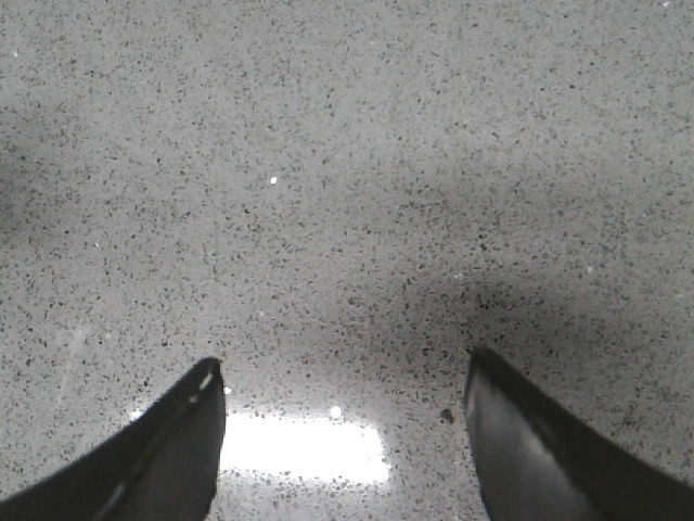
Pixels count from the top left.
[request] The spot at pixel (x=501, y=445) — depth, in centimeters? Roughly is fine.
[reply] 9 centimeters.
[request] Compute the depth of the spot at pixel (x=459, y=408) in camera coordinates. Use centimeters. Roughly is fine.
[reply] 27 centimeters.
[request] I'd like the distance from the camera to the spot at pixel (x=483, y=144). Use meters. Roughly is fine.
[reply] 0.29 meters.
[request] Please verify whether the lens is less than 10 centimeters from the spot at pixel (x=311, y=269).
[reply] No.
